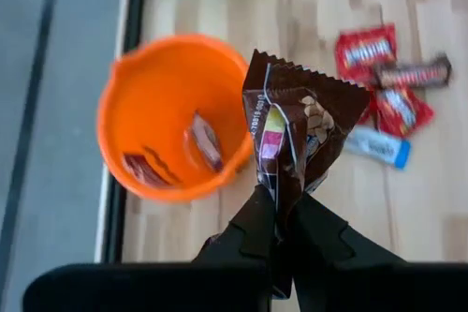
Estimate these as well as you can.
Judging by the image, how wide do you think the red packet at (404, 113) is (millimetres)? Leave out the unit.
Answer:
63
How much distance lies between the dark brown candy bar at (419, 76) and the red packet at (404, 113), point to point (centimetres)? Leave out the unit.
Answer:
5.2
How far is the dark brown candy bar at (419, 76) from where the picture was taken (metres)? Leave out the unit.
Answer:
0.370
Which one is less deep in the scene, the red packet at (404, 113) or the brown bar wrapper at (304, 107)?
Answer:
brown bar wrapper
